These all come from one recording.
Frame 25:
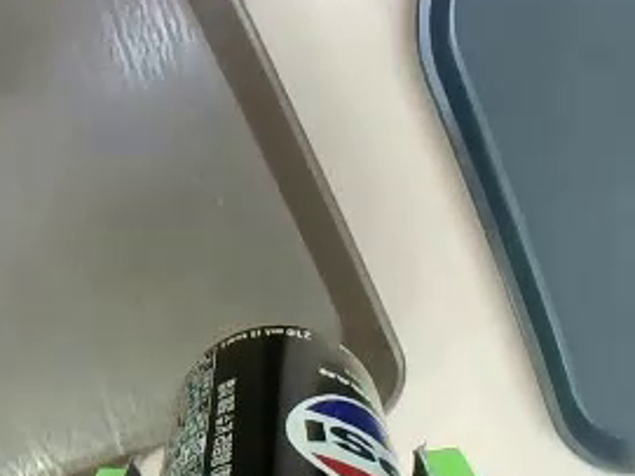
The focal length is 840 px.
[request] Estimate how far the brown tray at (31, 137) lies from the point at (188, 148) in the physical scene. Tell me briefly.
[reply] approx 5.9 centimeters
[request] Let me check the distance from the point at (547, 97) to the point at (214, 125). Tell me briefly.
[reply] Estimated: 12.6 centimeters.
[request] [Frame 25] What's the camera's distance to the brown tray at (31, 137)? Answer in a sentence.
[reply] Its depth is about 30.0 centimeters.
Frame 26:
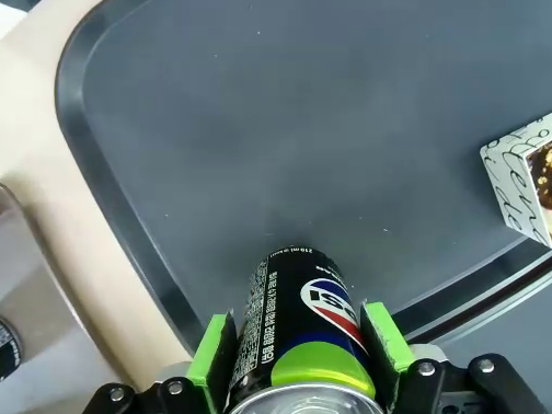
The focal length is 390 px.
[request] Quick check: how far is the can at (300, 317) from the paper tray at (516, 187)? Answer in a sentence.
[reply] The distance is about 13.8 centimeters.
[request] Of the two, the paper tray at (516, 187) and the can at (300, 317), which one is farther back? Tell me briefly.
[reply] The paper tray.
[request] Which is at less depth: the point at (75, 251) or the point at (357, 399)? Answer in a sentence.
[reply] It looks like the point at (357, 399) is nearer.
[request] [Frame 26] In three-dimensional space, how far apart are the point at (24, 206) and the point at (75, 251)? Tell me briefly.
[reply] About 5.1 centimeters, straight-line.
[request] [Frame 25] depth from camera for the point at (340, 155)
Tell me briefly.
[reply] Estimated at 31.8 centimeters.
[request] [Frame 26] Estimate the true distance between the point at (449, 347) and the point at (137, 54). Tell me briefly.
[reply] Around 27.0 centimeters.
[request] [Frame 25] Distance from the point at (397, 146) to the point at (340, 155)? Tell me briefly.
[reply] Close to 2.2 centimeters.
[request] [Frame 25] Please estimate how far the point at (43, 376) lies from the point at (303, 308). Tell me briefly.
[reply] About 11.2 centimeters, straight-line.
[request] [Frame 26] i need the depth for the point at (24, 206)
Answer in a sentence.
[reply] The camera is 24.0 centimeters from the point at (24, 206).
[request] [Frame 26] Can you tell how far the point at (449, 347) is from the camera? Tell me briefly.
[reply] 23.3 centimeters or so.
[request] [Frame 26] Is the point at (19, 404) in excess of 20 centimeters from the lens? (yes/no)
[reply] yes
